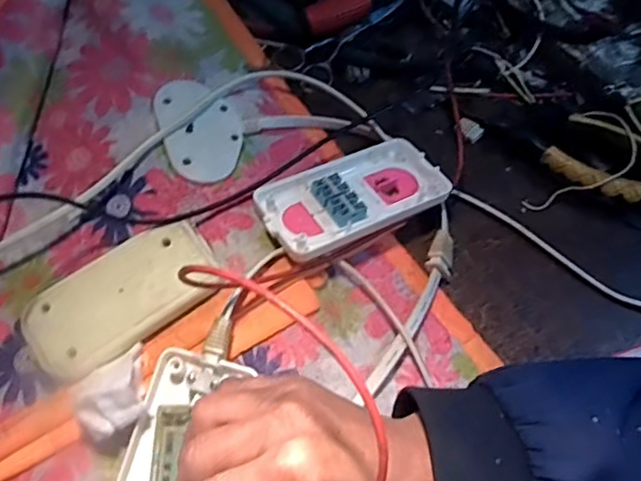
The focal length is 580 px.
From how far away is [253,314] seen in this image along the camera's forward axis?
0.351 meters

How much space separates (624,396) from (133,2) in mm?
414

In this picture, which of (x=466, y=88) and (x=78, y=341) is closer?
(x=78, y=341)

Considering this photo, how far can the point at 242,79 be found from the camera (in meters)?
0.426

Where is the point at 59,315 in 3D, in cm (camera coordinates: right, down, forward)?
(-15.1, 4.3, 33.0)

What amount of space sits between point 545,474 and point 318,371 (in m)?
0.131

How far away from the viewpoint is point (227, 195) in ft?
1.232

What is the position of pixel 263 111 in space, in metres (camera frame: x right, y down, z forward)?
(-0.042, -0.093, 0.425)

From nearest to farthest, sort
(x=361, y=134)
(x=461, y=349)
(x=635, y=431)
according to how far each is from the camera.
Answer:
(x=635, y=431), (x=461, y=349), (x=361, y=134)

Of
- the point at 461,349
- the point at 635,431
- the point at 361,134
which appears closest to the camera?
the point at 635,431

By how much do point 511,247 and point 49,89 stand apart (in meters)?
0.345

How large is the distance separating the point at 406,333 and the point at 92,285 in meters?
0.190

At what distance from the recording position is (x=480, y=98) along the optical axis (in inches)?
18.05

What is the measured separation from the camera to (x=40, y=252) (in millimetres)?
363

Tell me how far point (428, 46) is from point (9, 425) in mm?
403

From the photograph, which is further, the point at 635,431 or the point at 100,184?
the point at 100,184

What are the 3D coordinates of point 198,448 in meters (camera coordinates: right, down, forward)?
(-0.056, 0.095, 0.262)

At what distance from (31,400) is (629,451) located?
0.308 m

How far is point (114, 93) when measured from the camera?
0.402m

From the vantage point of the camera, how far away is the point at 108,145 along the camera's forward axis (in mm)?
389

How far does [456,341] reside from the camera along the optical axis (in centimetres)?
37.1

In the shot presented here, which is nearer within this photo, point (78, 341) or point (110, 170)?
point (78, 341)

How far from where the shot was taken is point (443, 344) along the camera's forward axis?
36.9 cm
